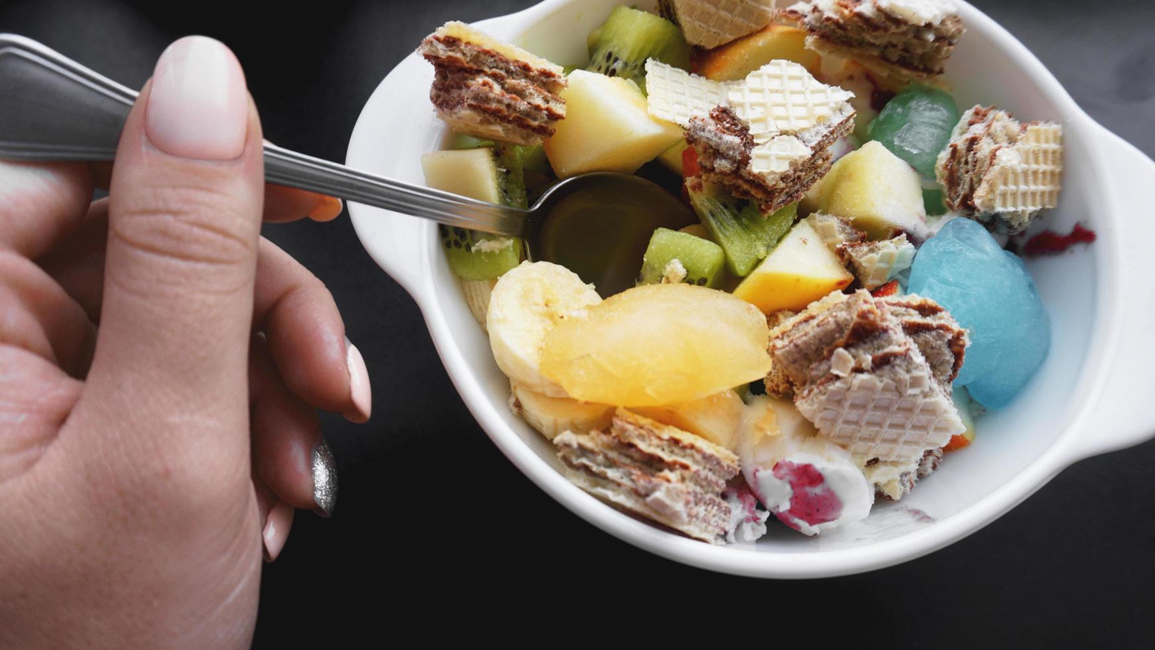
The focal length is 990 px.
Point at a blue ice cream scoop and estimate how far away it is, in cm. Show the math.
Position in the image: (986, 308)
Opposite edges: (947, 223), (1021, 389)
Size in the image = sqrt((1021 - 947)^2 + (389 - 223)^2) = 182 px
Physical size ≈ 3.5 cm
Depth = focal length * physical size / size in the image = 990 * 3.5 / 182 = 19.0 cm
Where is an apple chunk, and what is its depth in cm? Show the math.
Position in the image: (607, 127)
Opposite edges: (557, 129), (680, 127)
Size in the image = sqrt((680 - 557)^2 + (129 - 127)^2) = 123 px
Physical size ≈ 2.5 cm
Depth = focal length * physical size / size in the image = 990 * 2.5 / 123 = 20.1 cm
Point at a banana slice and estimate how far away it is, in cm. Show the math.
Position in the image: (532, 319)
Opposite edges: (513, 380), (550, 263)
Size in the image = sqrt((550 - 513)^2 + (380 - 263)^2) = 123 px
Physical size ≈ 2.3 cm
Depth = focal length * physical size / size in the image = 990 * 2.3 / 123 = 18.5 cm
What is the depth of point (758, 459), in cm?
18.3
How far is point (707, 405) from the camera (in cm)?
18.3
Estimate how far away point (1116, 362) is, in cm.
18.2
